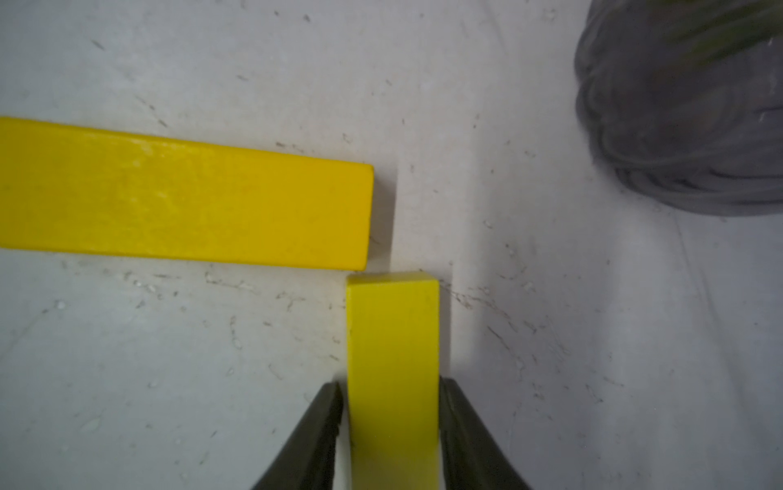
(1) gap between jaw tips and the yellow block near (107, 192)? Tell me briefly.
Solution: About 98mm.
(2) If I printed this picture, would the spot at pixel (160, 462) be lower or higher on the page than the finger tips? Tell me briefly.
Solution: In the picture, the spot at pixel (160, 462) appears lower than the finger tips.
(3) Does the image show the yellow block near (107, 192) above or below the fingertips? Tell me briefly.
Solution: In the image, the yellow block near (107, 192) is above the fingertips.
